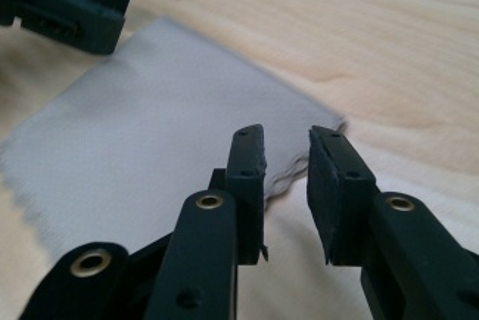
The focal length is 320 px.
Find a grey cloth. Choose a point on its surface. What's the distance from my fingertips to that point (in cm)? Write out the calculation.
Where the fingertips would meet: pixel (285, 167), depth: about 11.2 cm
Grey cloth: pixel (103, 162), depth: about 15.4 cm
Forward = object depth - fingertip depth = 15.4 - 11.2 = 4.2 cm
Right of the fingertips: about -8.4 cm
Down from the fingertips: about 0.1 cm
Total distance = sqrt(forward^2 + right^2 + down^2) = sqrt(4.2^2 + (-8.4)^2 + 0.1^2) = 9.4 cm
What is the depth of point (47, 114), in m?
0.178
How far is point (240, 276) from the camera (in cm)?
11.9
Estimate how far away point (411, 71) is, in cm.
16.2
